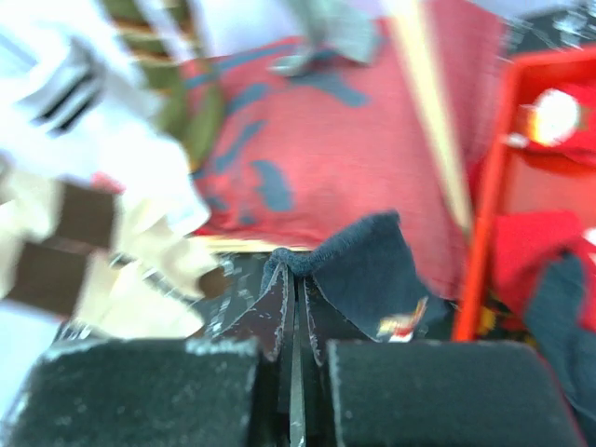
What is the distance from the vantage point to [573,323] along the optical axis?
33.1 cm

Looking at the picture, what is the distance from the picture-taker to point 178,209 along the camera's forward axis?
42.5 cm

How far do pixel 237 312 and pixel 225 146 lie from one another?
0.256 meters

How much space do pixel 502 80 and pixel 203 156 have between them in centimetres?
39.5

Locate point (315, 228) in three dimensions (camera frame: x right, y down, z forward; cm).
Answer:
(1.7, 0.1, 47.0)

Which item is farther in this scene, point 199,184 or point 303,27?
point 199,184

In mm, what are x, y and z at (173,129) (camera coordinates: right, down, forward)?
(-174, -133, 494)

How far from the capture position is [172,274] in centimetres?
42.0

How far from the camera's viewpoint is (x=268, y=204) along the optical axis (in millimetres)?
473

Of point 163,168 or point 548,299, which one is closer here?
point 548,299

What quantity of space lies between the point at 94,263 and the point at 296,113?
0.920 ft

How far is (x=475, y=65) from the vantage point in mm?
427

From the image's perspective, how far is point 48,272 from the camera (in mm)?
328

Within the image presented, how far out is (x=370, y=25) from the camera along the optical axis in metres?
0.439

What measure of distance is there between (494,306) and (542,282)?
0.163 ft

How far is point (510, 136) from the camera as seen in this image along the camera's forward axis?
1.374 feet

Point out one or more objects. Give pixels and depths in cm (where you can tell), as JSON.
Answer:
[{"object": "beige-brown sock", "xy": [74, 251], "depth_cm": 34.3}, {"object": "navy sock", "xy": [363, 261]}, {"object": "white striped sock", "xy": [65, 84], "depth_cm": 34.0}]
